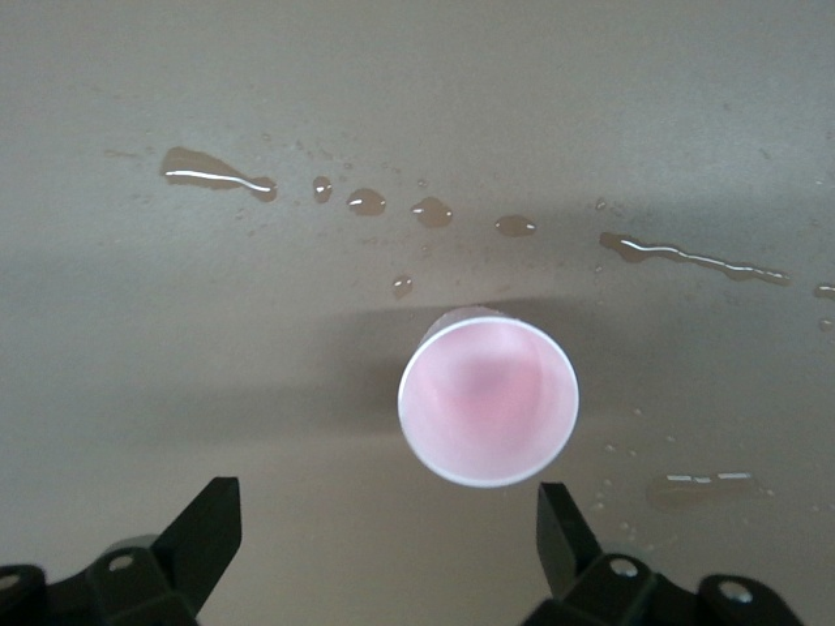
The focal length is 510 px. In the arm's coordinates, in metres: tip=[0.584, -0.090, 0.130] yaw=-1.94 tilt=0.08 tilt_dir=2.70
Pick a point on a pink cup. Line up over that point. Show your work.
Pink cup: pixel (488, 399)
Going straight down, the gripper lands at: (398, 438)
Offset right in the picture ≈ 0.048 m
Offset up in the picture ≈ -0.007 m, ignoring height (the point only appears above the landing spot because of the viewpoint)
Picture right, in the arm's axes = (cos(yaw), sin(yaw)) = (cos(-1.94), sin(-1.94)) = (-0.361, -0.933)
Picture up, in the arm's axes = (-sin(yaw), cos(yaw)) = (0.933, -0.361)
Move = offset right × picture right + offset up × picture up = 0.048 × (-0.361, -0.933) + (-0.007) × (0.933, -0.361) = (-0.024, -0.042) m
Goal = tip + move = (0.584, -0.090) + (-0.024, -0.042) = (0.560, -0.132) m
Distance to move = √((-0.024)² + (-0.042)²) = 0.048 m
Lined up to begin with (within 0.02 m)? 0.048 ≥ 0.02, so no
